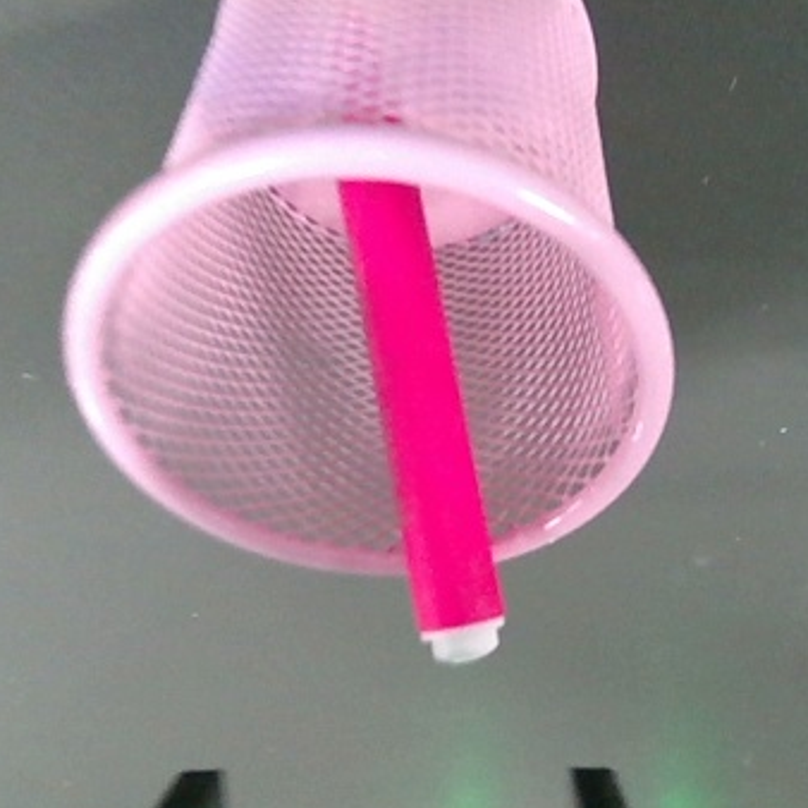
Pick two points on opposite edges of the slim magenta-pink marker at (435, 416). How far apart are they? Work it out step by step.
Real size: about 1.4 cm
Endpoints: (385, 426), (465, 411)
Size in pixels = sqrt((465 - 385)^2 + (426 - 411)^2) = 81 px
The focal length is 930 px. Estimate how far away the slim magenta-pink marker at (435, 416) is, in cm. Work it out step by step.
Depth = focal length * real size / size in pixels = 930 * 1.4 / 81 = 16.1 cm
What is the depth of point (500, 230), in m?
0.224
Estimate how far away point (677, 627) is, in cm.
37.5
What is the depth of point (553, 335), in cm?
18.7
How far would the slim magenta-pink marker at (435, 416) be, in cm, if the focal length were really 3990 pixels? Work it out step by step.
Depth = focal length * real size / size in pixels = 3990 * 1.4 / 81 = 69.0 cm
